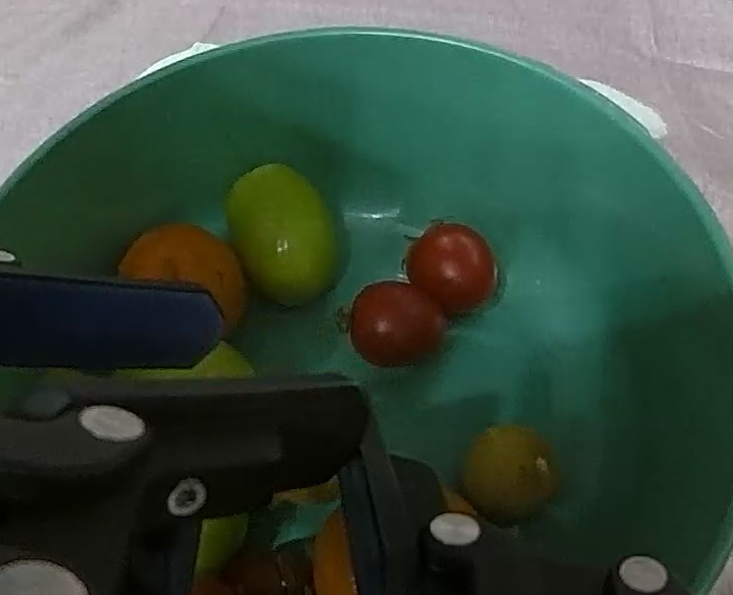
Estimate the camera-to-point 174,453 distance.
I'd estimate 6.8 centimeters.

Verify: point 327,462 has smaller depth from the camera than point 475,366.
Yes

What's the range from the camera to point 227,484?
About 7.2 centimeters from the camera.

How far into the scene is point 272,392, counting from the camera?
It's roughly 8.3 centimeters from the lens.

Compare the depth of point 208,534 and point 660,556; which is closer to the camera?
Point 660,556 is the nearer one.

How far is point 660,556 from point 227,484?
It's about 10.0 centimeters.

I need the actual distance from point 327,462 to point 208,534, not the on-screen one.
It comes to 7.5 centimeters.

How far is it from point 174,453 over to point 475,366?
I'd say 14.7 centimeters.

